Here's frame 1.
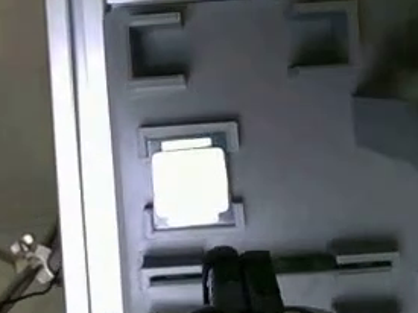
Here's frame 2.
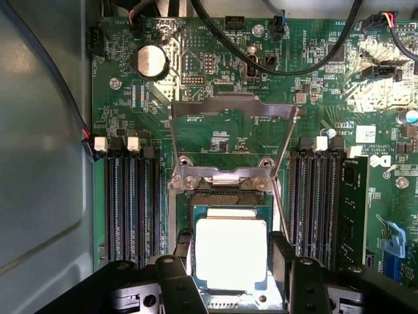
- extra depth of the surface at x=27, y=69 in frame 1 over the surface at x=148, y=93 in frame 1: 75.7 centimetres
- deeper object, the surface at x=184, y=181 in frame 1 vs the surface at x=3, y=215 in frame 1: the surface at x=3, y=215 in frame 1
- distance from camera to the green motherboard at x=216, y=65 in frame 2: 17.0 centimetres
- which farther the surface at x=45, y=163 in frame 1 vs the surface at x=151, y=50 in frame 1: the surface at x=45, y=163 in frame 1
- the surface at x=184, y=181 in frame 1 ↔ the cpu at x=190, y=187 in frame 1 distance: 0.5 centimetres
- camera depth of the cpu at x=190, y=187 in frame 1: 33.8 centimetres
